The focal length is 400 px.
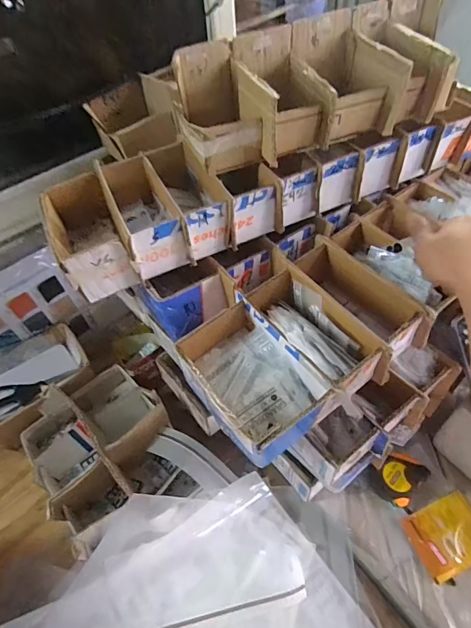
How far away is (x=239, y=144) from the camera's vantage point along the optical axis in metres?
0.467

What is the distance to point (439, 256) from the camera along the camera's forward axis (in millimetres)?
413

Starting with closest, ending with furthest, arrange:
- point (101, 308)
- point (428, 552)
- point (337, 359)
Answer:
1. point (337, 359)
2. point (428, 552)
3. point (101, 308)

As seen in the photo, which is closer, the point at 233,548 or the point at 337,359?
the point at 337,359

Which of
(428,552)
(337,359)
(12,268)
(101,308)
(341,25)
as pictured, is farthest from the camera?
(101,308)

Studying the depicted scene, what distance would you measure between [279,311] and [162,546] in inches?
15.56

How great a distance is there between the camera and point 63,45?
76.9 cm

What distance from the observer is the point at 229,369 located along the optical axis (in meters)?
0.469

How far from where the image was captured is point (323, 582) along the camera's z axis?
0.579 m

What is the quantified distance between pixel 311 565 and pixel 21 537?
1.536 feet

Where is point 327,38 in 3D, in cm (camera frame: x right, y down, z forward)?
(11.6, -35.0, 51.2)

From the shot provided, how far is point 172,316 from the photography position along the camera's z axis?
505 mm

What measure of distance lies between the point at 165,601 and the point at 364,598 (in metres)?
0.285

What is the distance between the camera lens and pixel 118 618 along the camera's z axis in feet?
1.886

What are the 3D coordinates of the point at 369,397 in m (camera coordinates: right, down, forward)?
(0.179, 0.112, 0.540)

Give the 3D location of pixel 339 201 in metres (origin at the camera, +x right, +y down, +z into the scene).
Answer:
(0.145, -0.156, 0.563)

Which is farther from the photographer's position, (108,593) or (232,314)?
(108,593)

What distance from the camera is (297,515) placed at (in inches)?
25.28

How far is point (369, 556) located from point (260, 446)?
35.1 centimetres

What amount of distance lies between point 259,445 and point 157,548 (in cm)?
33.8

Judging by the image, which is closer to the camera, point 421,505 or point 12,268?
point 421,505

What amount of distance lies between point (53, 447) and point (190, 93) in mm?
612

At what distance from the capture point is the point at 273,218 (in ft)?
1.703
